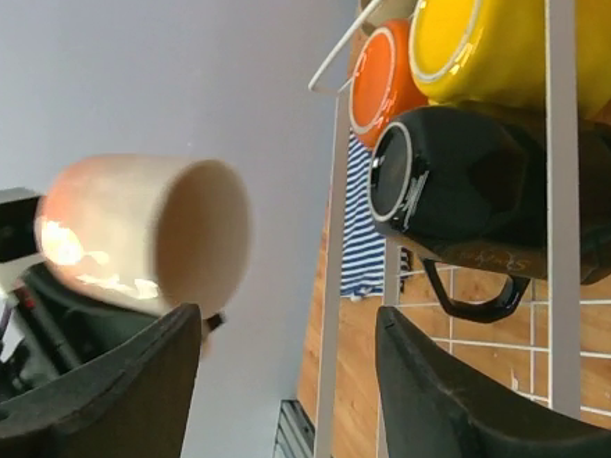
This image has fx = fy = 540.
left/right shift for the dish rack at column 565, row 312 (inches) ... right 4.2
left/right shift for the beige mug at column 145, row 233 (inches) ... left 2.9
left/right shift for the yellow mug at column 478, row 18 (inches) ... right 3.3
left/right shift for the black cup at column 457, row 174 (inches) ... right 2.7
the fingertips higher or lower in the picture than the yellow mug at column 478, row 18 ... lower
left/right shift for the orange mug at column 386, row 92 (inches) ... right 2.1
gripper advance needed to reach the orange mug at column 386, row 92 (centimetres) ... 20.4
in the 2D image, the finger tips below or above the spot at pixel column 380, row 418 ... above
